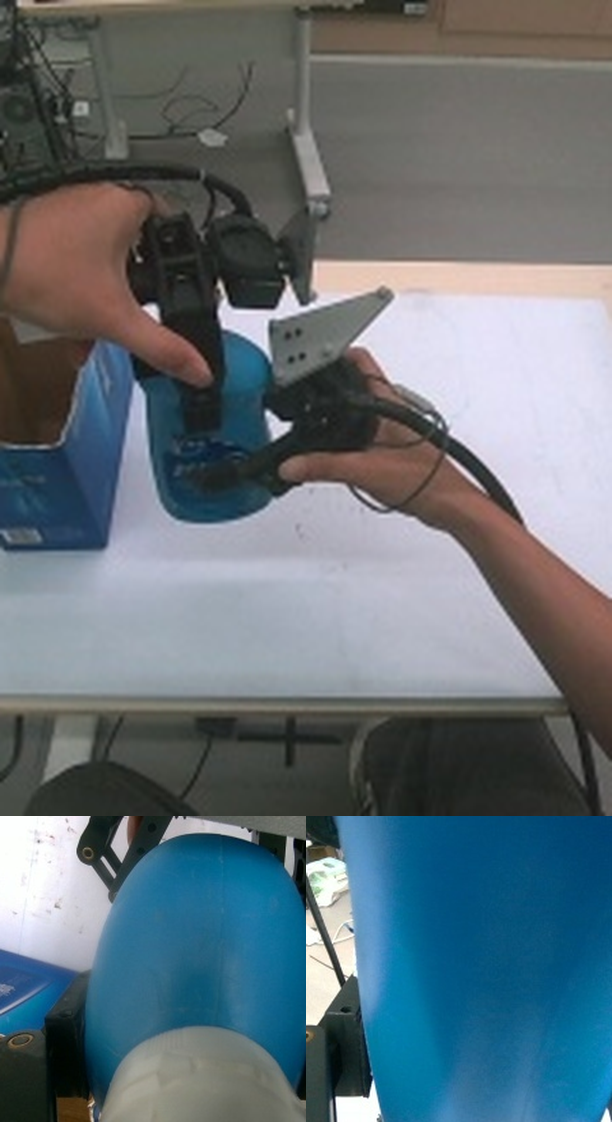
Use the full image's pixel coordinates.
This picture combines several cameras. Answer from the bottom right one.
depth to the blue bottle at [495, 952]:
1.7 inches
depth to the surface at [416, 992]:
1.9 inches
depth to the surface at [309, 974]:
54.8 inches
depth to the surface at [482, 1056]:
2.1 inches
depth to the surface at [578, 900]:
1.6 inches
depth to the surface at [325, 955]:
59.7 inches
